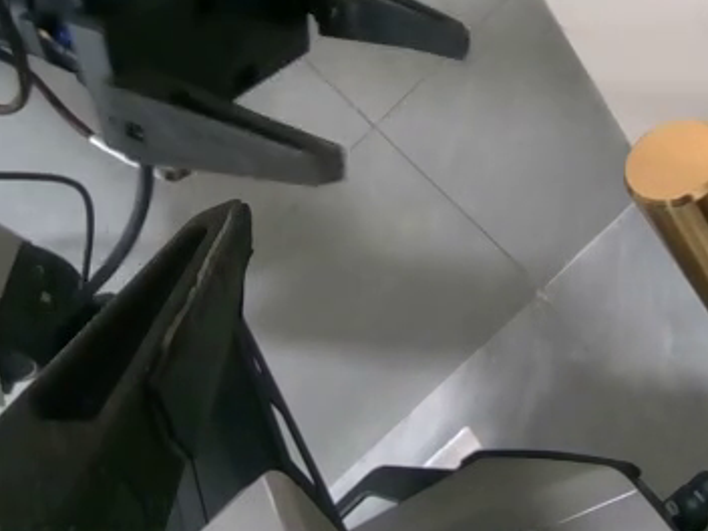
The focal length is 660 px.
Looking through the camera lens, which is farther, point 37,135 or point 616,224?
point 616,224

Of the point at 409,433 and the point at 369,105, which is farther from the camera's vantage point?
the point at 409,433

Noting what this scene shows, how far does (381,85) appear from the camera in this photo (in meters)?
0.623

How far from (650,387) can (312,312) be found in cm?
41.6

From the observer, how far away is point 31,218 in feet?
2.123

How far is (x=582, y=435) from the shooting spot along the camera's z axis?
80.0cm

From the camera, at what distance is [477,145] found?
0.697m

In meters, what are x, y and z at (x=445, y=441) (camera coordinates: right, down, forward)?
(0.133, 0.251, 0.947)

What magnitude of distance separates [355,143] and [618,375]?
44.1cm

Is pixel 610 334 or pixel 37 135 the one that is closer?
pixel 37 135

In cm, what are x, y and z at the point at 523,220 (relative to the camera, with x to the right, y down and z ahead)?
(20.8, -5.5, 78.9)

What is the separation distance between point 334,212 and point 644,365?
424 mm

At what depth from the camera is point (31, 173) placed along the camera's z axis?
616 mm

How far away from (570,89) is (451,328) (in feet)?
1.183

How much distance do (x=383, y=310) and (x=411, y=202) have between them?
0.165 meters

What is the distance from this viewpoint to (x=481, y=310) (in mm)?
882

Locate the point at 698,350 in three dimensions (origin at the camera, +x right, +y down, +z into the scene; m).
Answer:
(0.409, 0.103, 0.739)

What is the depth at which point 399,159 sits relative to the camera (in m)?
0.686

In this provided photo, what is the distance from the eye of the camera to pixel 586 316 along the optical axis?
34.16 inches

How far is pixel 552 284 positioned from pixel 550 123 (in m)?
0.266

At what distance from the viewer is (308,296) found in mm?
782
